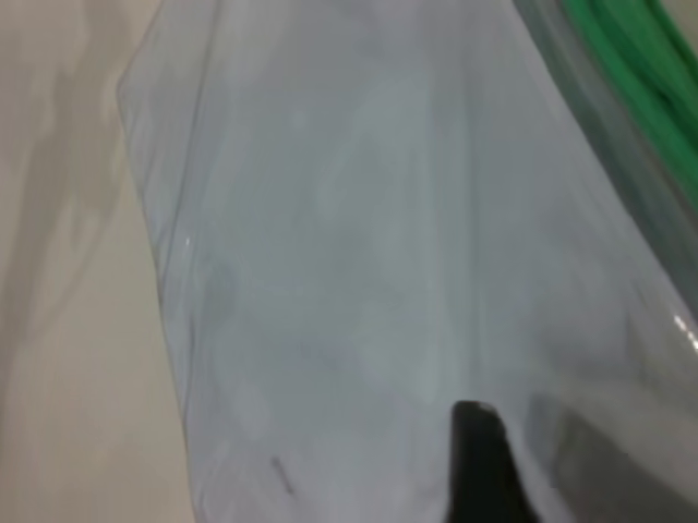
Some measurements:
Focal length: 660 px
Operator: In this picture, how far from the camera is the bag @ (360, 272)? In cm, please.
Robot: It's roughly 20.9 cm from the lens.
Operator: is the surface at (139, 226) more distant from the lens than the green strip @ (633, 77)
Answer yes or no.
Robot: Yes.
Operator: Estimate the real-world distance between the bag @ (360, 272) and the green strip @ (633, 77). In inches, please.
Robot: My estimate is 3.7 in.
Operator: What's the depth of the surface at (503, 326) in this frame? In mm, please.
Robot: About 170 mm from the camera.
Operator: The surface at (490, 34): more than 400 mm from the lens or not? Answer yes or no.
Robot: No.
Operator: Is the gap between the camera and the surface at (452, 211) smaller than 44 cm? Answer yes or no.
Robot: Yes.
